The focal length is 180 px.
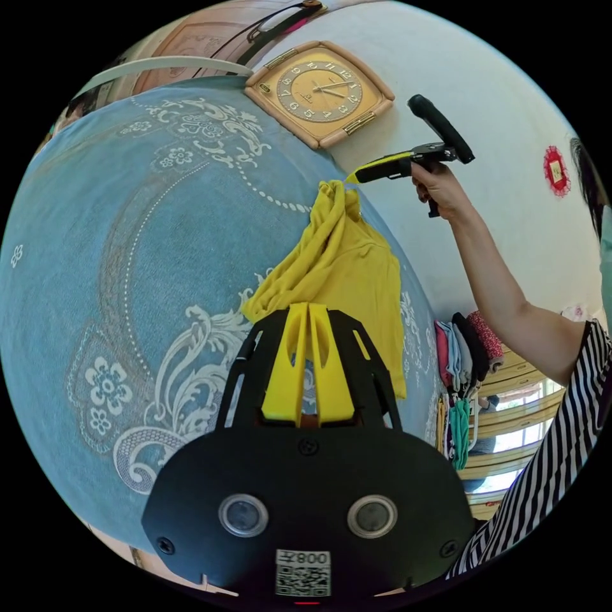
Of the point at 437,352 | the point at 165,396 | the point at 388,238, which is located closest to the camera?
the point at 165,396

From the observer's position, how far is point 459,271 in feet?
2.465

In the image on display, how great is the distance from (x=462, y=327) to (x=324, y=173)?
1067mm

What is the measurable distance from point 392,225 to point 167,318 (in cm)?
85.2

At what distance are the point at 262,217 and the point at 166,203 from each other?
12.3 centimetres

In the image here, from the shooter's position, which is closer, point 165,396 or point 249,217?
point 165,396

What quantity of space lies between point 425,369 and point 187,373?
2.431ft

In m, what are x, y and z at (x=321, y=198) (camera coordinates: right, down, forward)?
(0.027, -0.221, 0.313)

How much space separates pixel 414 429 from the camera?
397 mm

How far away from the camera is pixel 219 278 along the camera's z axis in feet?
0.519

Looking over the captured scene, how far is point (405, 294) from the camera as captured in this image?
586mm

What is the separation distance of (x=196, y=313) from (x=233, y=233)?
0.329 feet

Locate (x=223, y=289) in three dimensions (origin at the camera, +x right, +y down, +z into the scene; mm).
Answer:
(-80, -20, 158)

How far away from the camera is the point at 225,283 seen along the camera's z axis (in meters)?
0.161

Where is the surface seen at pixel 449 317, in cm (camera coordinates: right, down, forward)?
(100.2, 4.9, 103.5)

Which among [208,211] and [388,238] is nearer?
[208,211]

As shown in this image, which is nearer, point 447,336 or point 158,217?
point 158,217

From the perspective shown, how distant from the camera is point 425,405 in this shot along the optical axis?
0.510m

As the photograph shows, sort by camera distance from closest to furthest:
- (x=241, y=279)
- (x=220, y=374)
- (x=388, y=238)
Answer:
1. (x=220, y=374)
2. (x=241, y=279)
3. (x=388, y=238)

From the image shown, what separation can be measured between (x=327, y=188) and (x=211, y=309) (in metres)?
0.349

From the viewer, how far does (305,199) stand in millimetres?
302

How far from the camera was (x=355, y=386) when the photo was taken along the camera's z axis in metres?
0.070

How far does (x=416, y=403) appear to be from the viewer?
44.5cm
